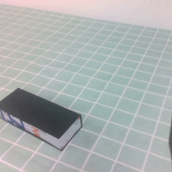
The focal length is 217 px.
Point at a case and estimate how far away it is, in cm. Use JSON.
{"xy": [38, 117], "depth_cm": 41.6}
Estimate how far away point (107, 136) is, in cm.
43.4
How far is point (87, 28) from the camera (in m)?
0.78
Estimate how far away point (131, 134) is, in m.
0.44
